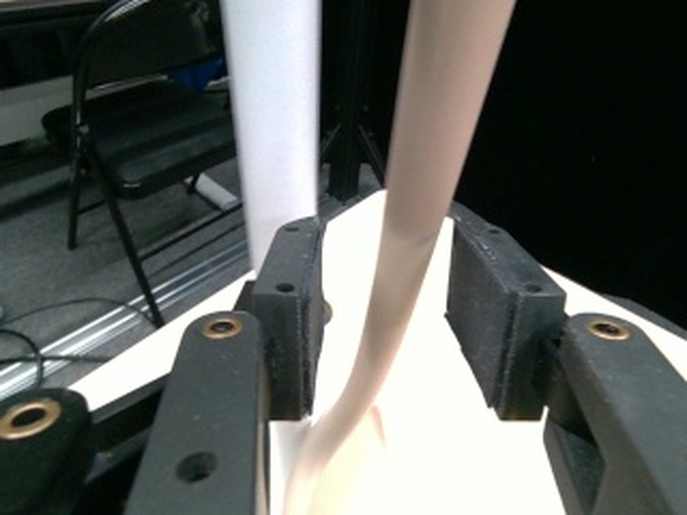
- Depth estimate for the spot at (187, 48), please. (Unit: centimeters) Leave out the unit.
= 102.6
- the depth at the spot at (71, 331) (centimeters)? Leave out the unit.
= 121.4
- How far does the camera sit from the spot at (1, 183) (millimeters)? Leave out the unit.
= 1664
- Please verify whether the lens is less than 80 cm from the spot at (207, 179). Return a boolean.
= False
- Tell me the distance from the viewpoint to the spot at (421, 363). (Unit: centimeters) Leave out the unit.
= 44.4
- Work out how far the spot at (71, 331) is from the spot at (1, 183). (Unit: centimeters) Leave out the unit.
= 81.5
